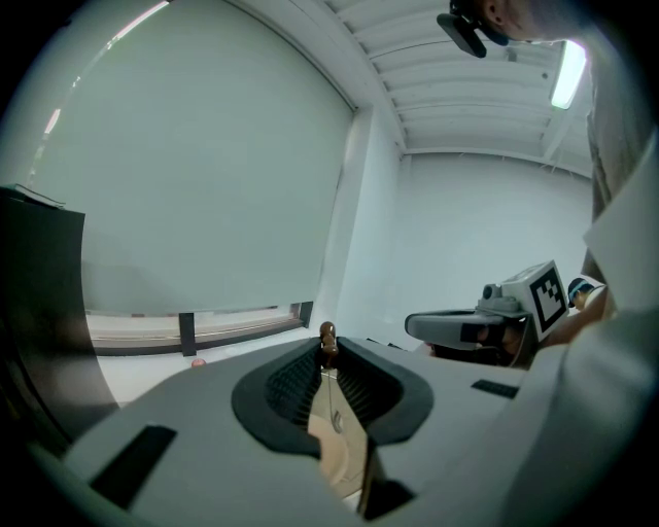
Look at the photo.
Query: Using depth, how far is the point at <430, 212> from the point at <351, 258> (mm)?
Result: About 1377 mm.
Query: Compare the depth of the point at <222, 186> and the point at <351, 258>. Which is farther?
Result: That would be the point at <351, 258>.
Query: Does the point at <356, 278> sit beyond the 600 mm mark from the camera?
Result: Yes
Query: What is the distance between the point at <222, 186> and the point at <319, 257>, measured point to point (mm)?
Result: Approximately 749 mm.
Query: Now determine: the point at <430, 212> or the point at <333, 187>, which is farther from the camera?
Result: The point at <430, 212>.
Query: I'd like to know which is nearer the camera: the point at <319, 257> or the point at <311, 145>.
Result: The point at <311, 145> is nearer the lens.
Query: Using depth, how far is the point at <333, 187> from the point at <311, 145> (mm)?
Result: Around 334 mm.
